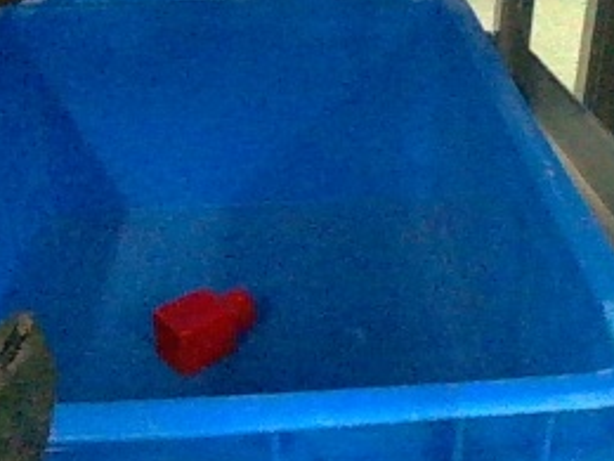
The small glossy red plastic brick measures 4.1 centimeters across.
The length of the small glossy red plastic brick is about 6.5 centimeters.
